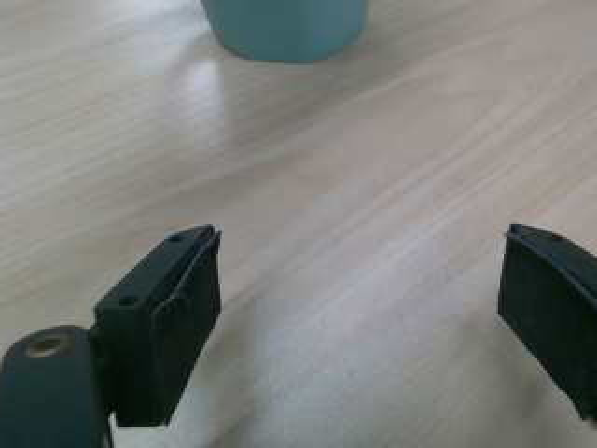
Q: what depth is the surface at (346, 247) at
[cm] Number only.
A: 12.6
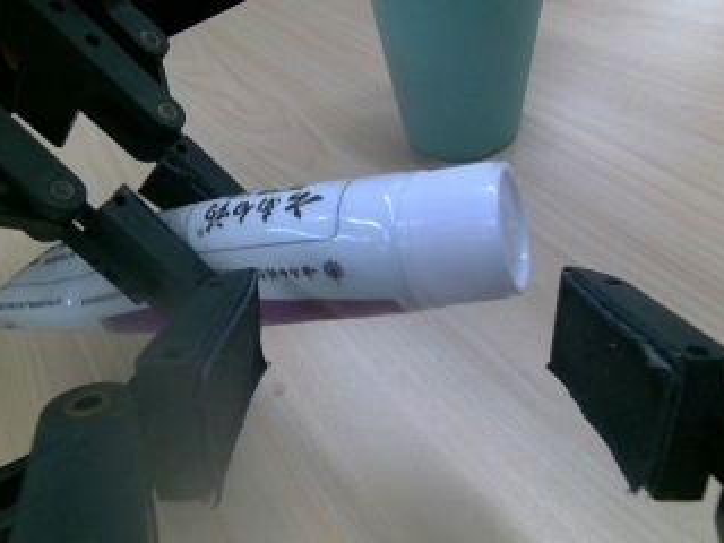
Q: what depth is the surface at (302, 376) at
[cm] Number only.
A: 21.5
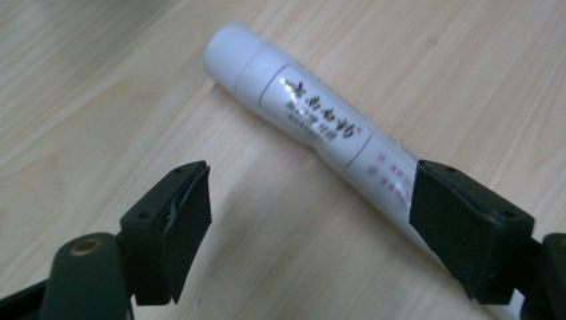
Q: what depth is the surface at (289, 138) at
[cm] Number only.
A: 14.2
